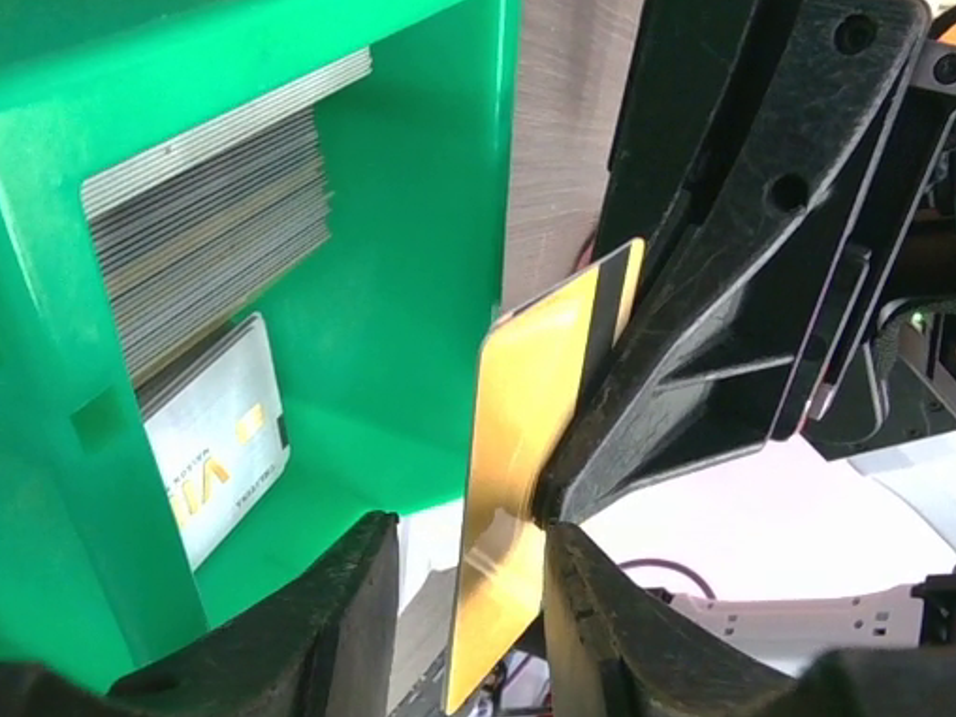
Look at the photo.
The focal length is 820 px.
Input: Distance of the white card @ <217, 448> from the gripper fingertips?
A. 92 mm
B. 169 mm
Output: A.
